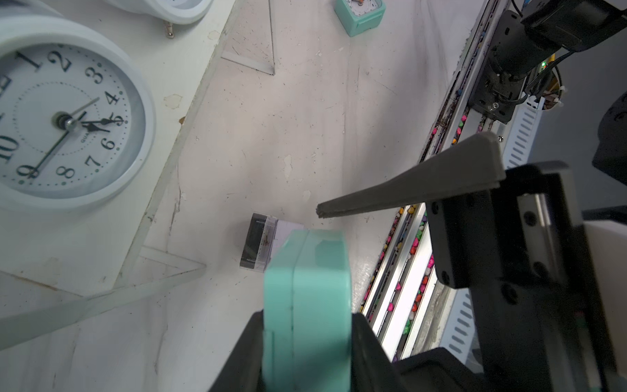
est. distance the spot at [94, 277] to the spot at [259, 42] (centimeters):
35.6
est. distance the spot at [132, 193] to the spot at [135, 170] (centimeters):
1.9
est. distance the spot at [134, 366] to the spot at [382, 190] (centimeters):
34.8
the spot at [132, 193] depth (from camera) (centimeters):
15.0
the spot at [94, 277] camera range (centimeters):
14.0
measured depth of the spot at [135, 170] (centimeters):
13.9
